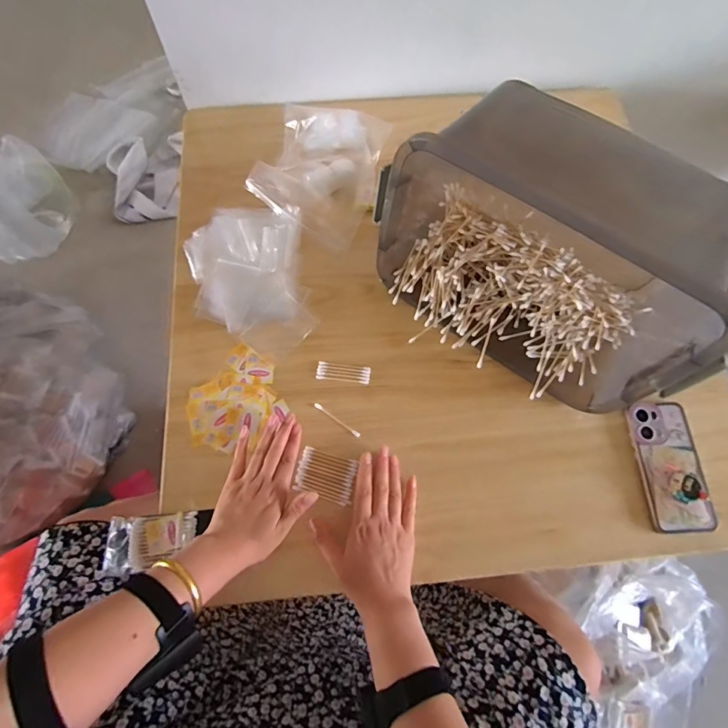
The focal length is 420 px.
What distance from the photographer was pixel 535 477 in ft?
1.792

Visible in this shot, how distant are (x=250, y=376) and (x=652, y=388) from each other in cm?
48.5

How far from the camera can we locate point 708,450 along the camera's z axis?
0.577 m

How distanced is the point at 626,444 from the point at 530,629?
0.261 metres

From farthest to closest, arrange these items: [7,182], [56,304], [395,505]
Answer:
[7,182] > [56,304] > [395,505]

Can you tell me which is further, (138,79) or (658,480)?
(138,79)

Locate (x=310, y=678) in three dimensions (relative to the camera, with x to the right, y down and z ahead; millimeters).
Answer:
(-68, 399, 537)

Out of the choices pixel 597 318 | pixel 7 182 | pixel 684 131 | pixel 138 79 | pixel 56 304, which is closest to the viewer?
pixel 597 318

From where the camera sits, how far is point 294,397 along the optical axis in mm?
576

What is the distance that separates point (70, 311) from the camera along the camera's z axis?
1051 mm

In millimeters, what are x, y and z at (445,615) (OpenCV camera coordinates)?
(114, 352, 593)

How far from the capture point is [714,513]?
1.732ft

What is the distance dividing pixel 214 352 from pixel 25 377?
648 mm

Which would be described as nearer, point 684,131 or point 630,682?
point 684,131

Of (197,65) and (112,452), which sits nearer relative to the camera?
(197,65)

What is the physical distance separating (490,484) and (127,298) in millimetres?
1217

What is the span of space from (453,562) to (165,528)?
1.158 feet

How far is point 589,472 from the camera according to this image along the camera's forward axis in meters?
0.539

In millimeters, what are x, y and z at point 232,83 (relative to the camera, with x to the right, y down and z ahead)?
(-227, -483, 731)

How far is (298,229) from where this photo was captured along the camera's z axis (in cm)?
63.7

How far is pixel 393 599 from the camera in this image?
1.444ft

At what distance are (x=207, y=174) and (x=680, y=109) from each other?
86.4cm

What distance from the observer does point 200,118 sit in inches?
28.44
